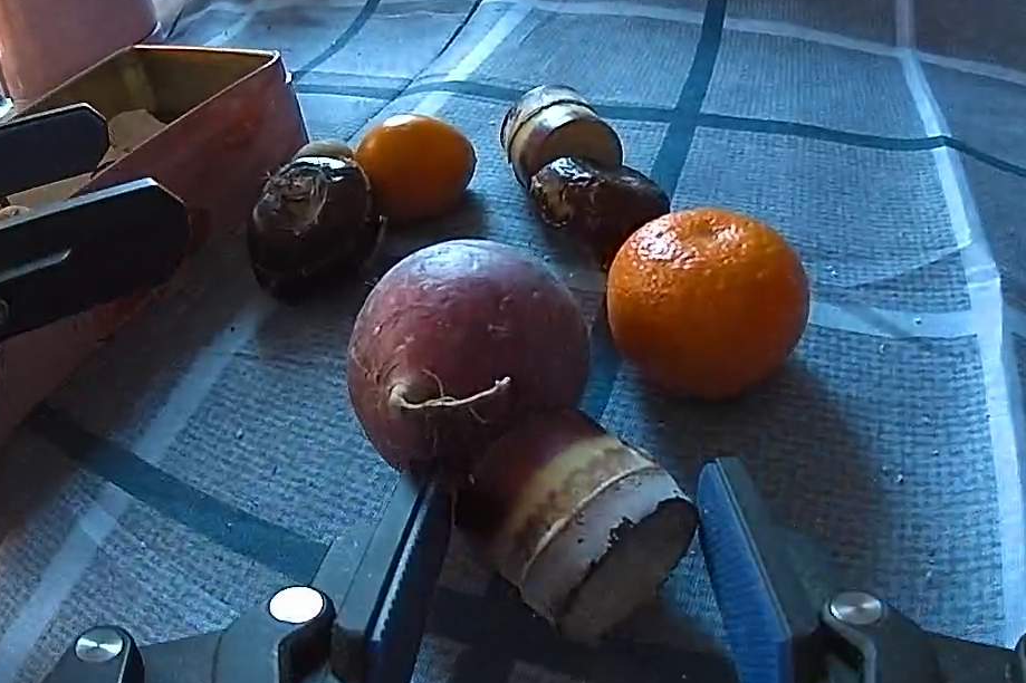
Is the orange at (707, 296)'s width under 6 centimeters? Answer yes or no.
yes

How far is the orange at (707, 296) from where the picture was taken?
Roughly 0.144 meters from the viewpoint.

